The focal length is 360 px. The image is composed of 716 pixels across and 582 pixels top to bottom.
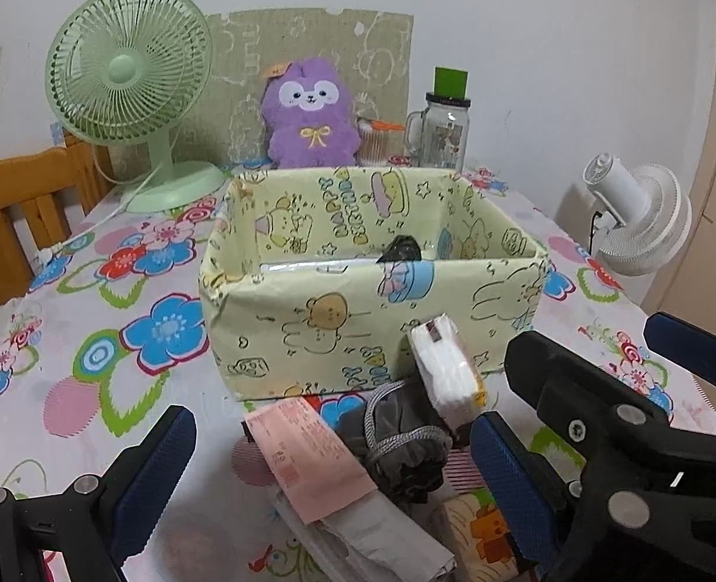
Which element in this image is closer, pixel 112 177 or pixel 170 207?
pixel 170 207

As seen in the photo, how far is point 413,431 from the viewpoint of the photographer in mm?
173

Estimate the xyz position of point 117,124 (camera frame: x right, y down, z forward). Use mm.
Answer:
(-286, -209, 334)

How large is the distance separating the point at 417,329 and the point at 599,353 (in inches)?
8.19

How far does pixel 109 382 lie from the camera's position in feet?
0.714

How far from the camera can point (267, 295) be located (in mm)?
160

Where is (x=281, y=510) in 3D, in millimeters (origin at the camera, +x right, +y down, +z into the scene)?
(-36, 107, 151)

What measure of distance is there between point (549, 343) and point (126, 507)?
4.48 inches

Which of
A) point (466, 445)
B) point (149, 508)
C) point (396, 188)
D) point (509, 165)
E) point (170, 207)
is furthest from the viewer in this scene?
point (509, 165)

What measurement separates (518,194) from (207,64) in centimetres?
51.0

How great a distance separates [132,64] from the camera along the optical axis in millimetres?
288

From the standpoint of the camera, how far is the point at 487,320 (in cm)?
20.5

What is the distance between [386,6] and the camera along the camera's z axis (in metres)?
0.484

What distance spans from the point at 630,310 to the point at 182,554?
45.9 centimetres

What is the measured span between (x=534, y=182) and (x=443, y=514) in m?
0.800

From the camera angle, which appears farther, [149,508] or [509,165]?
[509,165]

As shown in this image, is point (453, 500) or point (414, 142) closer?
point (453, 500)

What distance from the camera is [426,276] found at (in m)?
0.176

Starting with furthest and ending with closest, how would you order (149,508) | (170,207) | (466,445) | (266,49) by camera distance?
(266,49) > (170,207) > (466,445) > (149,508)

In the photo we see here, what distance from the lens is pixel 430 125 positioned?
0.521 metres

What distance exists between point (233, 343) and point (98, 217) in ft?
1.427

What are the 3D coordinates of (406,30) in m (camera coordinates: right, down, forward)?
(0.096, -0.464, 0.519)

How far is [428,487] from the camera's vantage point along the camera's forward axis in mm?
160
